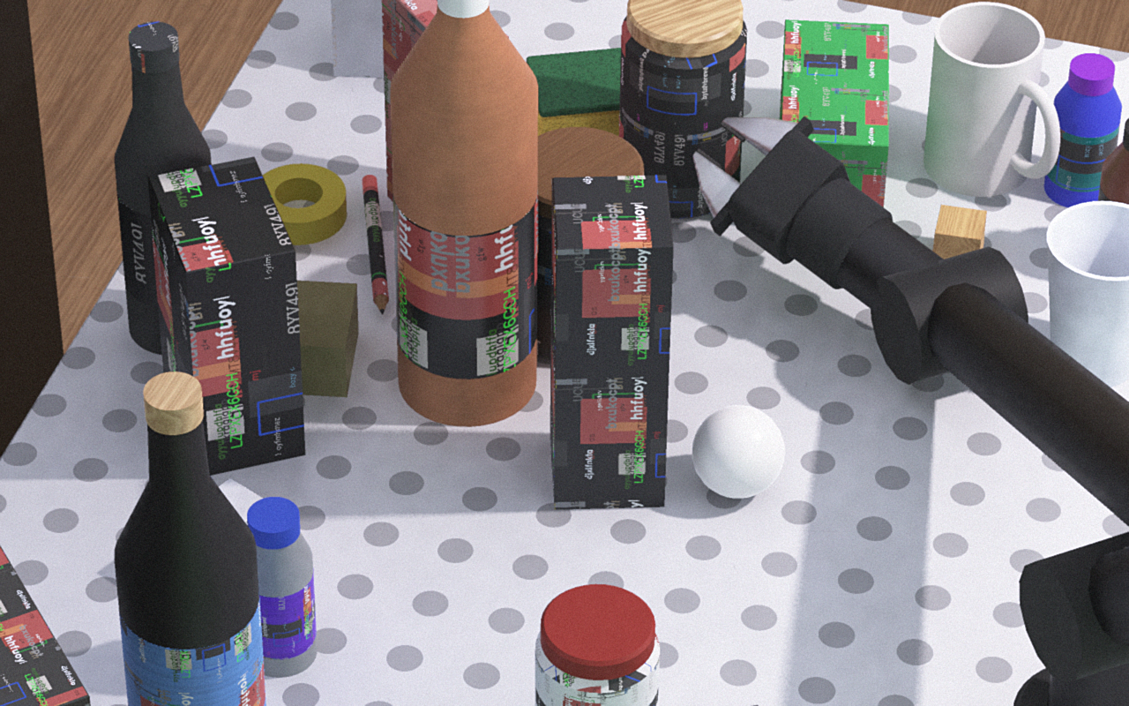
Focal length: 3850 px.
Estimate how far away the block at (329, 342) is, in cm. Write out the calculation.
Real size ~ 7.5 cm
Endpoints: (327, 281), (331, 395)
Size in pixels = sqrt((331 - 327)**2 + (395 - 281)**2) = 114 px
Depth = focal length * real size / size in pixels = 3850 * 7.5 / 114 = 253.3 cm
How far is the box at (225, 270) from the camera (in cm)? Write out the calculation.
Real size ~ 19.0 cm
Endpoints: (217, 163), (242, 468)
Size in pixels = sqrt((242 - 217)**2 + (468 - 163)**2) = 306 px
Depth = focal length * real size / size in pixels = 3850 * 19.0 / 306 = 239.1 cm
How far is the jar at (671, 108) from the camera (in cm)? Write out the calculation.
Real size ~ 8.1 cm
Endpoints: (619, 107), (743, 110)
Size in pixels = sqrt((743 - 619)**2 + (110 - 107)**2) = 124 px
Depth = focal length * real size / size in pixels = 3850 * 8.1 / 124 = 251.5 cm
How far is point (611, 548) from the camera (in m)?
2.329
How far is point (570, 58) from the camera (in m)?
2.638
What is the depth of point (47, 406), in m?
2.421
